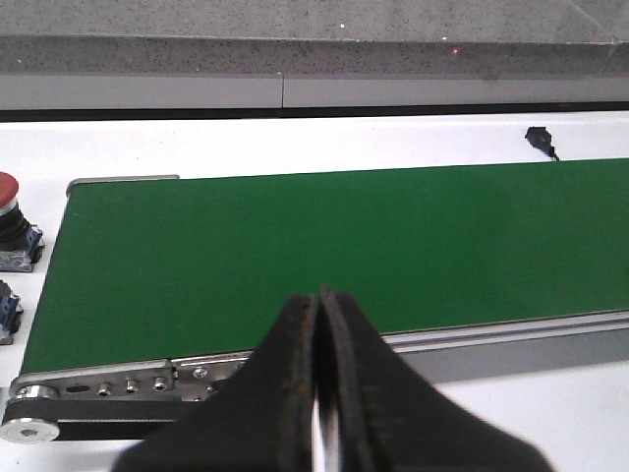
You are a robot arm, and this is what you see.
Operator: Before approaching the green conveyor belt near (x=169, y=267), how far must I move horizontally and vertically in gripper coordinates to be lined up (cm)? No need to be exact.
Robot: Go 9 cm left and 7 cm down.
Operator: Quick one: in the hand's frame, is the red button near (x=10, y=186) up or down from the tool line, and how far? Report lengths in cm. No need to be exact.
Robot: It's 3 cm down in the gripper's frame.
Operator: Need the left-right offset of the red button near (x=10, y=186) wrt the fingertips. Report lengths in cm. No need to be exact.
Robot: 21 cm left or so.
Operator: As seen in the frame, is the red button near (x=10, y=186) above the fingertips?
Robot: Yes.
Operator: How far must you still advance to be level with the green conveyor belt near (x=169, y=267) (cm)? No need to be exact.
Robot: Around 18 cm forward.
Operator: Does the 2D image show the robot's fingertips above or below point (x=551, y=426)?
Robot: The robot's fingertips appear above point (x=551, y=426) in the 2D image.
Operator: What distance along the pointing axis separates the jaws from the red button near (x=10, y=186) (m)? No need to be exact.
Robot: 0.24 m forward.
